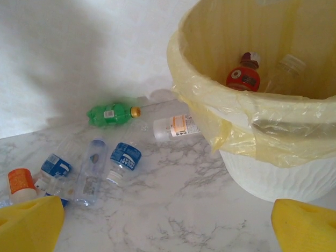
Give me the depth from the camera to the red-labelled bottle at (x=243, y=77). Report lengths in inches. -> Roughly 12.8 inches.
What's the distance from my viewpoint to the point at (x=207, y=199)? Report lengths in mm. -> Roughly 425 millimetres.
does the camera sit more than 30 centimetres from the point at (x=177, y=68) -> Nope.
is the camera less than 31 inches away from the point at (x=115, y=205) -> Yep.
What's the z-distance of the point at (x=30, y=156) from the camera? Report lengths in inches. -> Roughly 26.7 inches.
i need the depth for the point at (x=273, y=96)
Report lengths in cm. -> Roughly 16.2 centimetres.
